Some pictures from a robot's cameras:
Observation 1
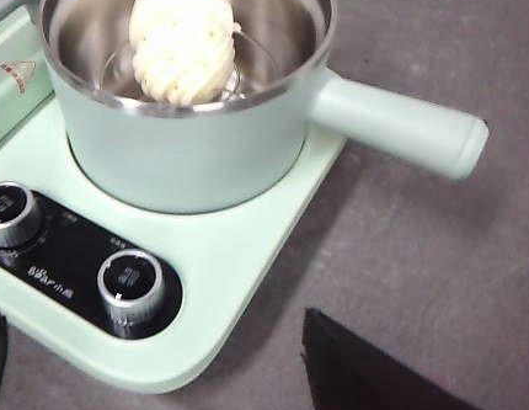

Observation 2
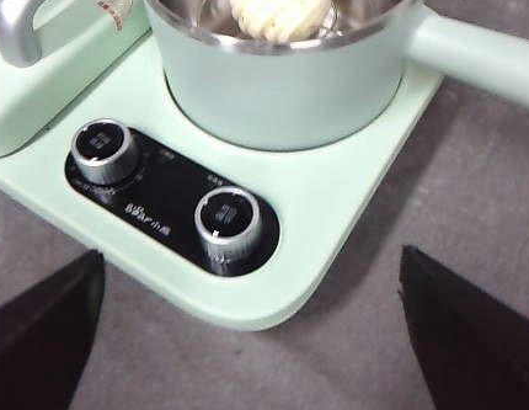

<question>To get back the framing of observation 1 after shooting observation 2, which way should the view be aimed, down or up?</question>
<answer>Up</answer>
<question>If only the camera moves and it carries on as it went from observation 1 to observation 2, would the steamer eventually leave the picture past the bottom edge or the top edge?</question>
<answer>The top edge</answer>
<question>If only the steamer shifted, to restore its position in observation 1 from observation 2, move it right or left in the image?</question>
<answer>Left</answer>
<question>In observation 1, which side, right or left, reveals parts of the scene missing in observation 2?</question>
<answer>Right</answer>
